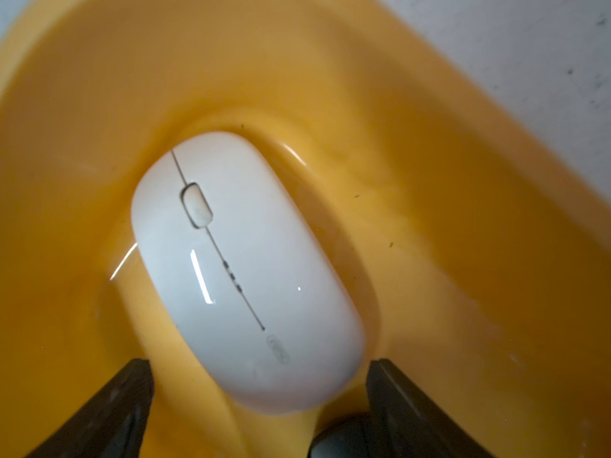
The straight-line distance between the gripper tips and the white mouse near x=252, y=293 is 1.3 inches.
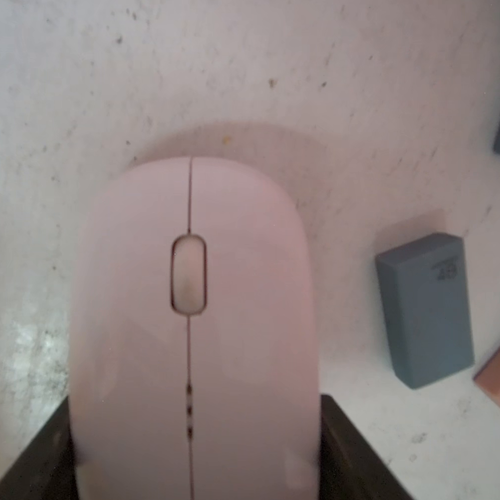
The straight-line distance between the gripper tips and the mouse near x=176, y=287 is 1.7 inches.
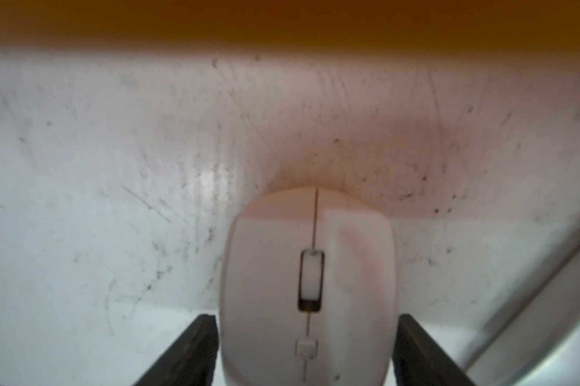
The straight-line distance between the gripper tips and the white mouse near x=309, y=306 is 1.2 inches.
